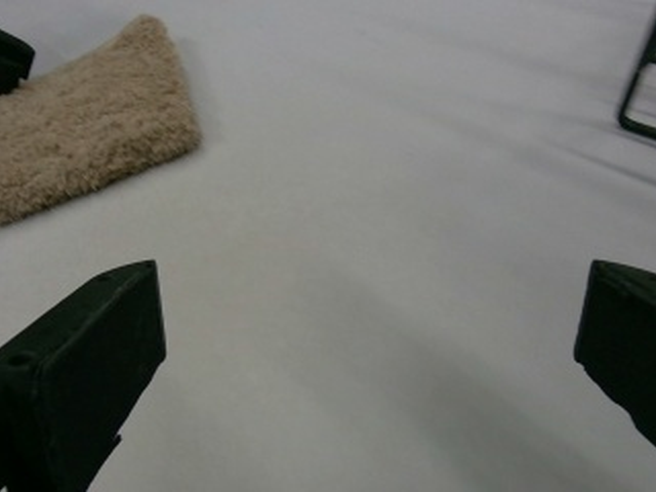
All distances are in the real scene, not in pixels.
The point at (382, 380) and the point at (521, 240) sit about 78 millimetres from each other.
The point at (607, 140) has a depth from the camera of 196 millimetres.
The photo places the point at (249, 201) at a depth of 210 millimetres.
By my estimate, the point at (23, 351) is 63 millimetres from the camera.
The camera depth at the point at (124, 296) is 81 millimetres.
